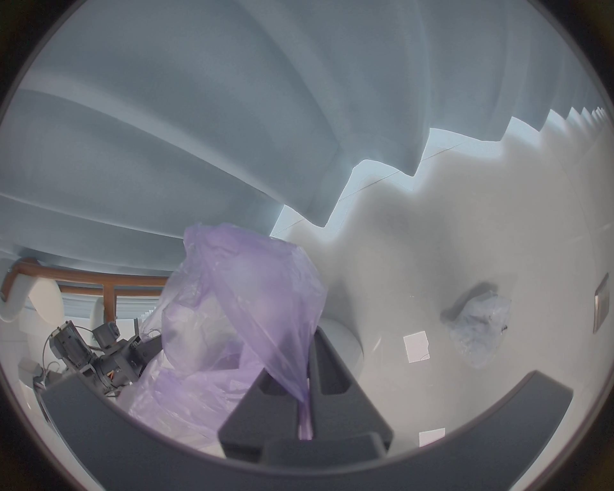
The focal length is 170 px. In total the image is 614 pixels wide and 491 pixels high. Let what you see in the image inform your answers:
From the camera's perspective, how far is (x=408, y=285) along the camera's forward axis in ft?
0.95

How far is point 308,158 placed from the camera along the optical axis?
242mm

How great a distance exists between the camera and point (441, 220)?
271 mm

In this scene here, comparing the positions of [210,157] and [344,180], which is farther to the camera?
[344,180]

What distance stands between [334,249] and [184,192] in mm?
336

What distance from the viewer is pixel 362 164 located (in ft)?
1.26

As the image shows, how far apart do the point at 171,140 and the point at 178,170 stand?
158 millimetres

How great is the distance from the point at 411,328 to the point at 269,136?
397mm

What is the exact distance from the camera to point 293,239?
47.0 cm

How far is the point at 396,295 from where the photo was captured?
0.30 metres

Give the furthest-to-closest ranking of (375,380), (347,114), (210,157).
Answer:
(375,380), (347,114), (210,157)

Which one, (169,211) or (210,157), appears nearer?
(210,157)

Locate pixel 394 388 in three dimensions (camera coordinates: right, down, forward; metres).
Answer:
(0.187, 0.300, 0.253)

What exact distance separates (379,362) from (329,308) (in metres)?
0.17

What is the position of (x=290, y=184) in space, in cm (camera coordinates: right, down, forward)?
(-2.2, -9.1, 23.4)

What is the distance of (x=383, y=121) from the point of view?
197 mm

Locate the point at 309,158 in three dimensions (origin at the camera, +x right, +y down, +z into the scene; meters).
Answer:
(0.005, -0.139, 0.243)

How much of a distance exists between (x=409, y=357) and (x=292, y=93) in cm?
48.2

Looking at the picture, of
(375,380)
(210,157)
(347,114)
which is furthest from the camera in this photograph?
(375,380)

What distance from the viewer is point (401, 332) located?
10.94 inches

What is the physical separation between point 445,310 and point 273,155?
0.38m

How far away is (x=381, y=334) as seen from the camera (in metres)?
0.30
